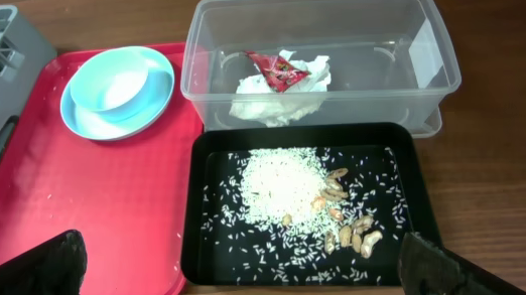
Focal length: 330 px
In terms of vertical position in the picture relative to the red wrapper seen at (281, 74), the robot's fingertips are further down.
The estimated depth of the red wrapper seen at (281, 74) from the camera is 44.9 cm.
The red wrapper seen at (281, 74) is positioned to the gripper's right.
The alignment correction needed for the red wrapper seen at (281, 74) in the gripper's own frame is 5.2 cm right and 4.9 cm down.
